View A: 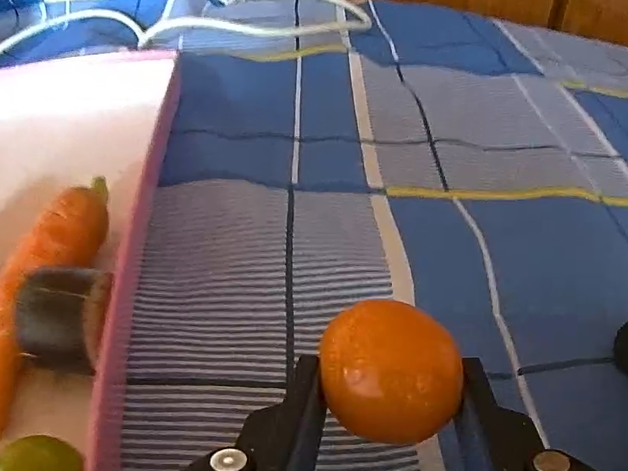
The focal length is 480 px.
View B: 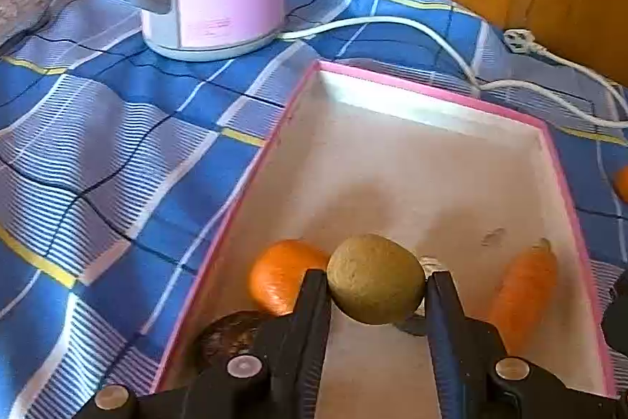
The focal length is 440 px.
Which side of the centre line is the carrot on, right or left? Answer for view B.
Right.
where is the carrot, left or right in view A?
Left.
